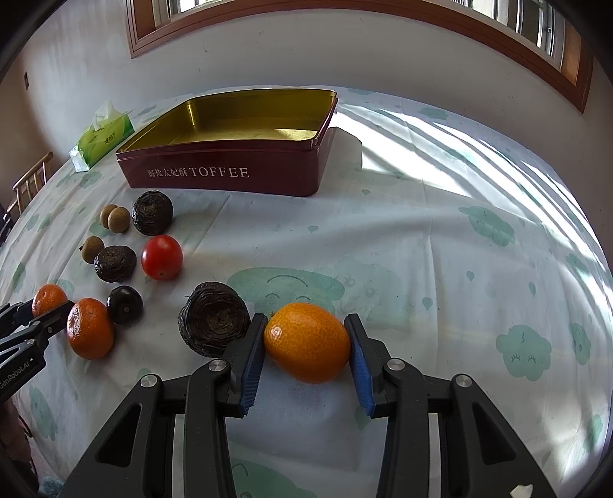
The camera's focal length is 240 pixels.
How far away does the surface at (x=338, y=215) sit from the point where this was shot?
[A] 120 mm
[B] 81 mm
[C] 179 mm
[D] 54 mm
Answer:
[C]
How far away does the surface at (x=347, y=323) sit from the point where this was shot?
[A] 110 mm
[B] 191 mm
[C] 332 mm
[D] 575 mm
Answer:
[A]
How far away does the surface at (x=207, y=328) sit from the point where this was shot?
[A] 102 mm
[B] 60 mm
[C] 173 mm
[D] 36 mm
Answer:
[A]
How far away does the surface at (x=248, y=195) sit from the point where this was shot?
[A] 324 mm
[B] 194 mm
Answer:
[B]
How far away does the surface at (x=208, y=228) sit from the point where this was shot?
[A] 545 mm
[B] 173 mm
[C] 253 mm
[D] 371 mm
Answer:
[B]
How far away does the surface at (x=363, y=365) sit from the point where this was shot?
[A] 52 mm
[B] 81 mm
Answer:
[B]
What's the distance to the surface at (x=406, y=262) from the camera position?
[A] 152 mm
[B] 27 mm
[C] 48 mm
[D] 86 mm
Answer:
[A]
